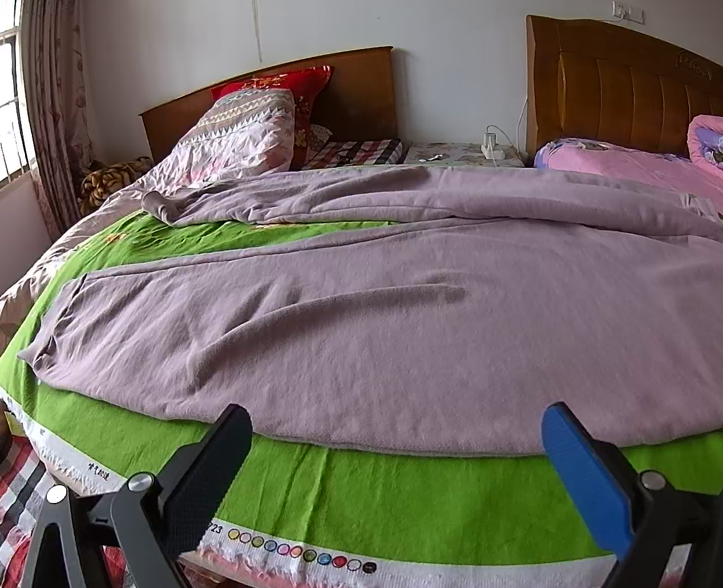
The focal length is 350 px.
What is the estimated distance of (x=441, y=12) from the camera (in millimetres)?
1164

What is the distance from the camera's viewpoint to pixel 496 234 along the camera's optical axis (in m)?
0.32

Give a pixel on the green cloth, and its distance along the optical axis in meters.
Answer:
(400, 491), 0.144 meters

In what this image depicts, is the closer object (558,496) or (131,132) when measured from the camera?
(558,496)

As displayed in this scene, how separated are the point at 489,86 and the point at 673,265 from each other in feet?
4.68

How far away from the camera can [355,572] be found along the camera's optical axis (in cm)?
11.3

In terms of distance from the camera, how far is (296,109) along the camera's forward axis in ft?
4.12

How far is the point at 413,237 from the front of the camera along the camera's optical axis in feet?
1.08

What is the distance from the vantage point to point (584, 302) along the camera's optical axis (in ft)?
0.74

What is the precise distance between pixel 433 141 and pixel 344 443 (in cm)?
160.8

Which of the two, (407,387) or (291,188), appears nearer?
(407,387)

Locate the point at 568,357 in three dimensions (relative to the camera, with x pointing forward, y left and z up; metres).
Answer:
(0.188, -0.127, -0.038)

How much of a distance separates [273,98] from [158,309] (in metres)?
1.18

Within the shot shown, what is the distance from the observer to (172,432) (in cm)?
18.4

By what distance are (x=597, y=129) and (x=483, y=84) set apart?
0.54 metres

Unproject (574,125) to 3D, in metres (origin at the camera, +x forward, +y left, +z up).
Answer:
(1.173, -0.873, 0.732)

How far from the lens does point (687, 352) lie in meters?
0.16

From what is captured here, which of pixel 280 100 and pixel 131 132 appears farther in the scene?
pixel 131 132
